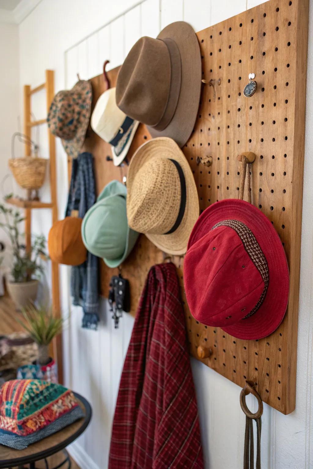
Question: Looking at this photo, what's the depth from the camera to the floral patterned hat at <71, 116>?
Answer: 249 cm.

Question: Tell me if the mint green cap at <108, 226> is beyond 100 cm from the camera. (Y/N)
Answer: Y.

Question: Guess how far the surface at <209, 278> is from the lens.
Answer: 164 cm.

